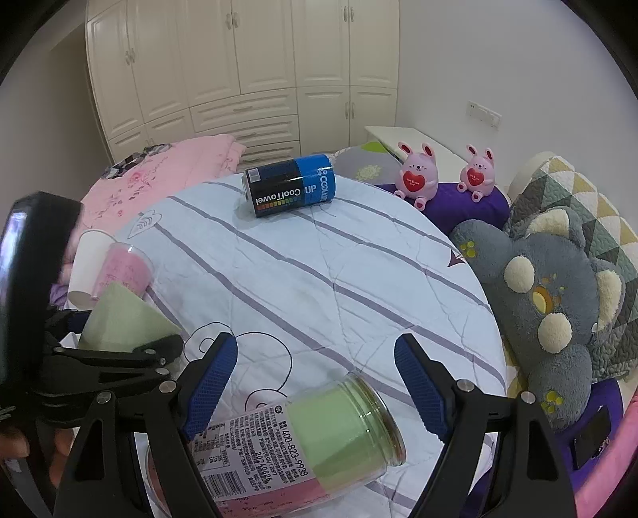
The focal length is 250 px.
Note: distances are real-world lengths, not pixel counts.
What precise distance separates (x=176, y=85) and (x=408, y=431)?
204.7 cm

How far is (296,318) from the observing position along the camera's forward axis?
20.7cm

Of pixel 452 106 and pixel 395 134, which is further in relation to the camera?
pixel 395 134

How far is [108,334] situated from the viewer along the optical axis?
0.395 ft

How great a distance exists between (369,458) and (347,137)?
201.7cm

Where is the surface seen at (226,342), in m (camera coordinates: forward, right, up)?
(0.103, -0.040, -0.031)

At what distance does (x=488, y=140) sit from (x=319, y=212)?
1119 mm

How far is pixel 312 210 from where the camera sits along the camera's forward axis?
0.31 metres

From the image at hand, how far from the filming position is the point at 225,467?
80mm

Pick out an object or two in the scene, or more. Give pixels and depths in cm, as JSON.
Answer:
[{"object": "jar", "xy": [294, 442], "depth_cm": 9.0}]

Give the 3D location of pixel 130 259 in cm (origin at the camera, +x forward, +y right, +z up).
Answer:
(20.2, -18.9, 1.4)

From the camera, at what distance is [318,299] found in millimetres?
220

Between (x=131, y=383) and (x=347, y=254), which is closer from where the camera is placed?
(x=131, y=383)

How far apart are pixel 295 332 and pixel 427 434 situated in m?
0.13

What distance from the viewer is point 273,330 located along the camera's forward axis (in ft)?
0.66

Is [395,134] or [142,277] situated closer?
[142,277]

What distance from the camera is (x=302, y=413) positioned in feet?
0.33

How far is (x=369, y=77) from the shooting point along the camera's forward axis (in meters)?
1.37
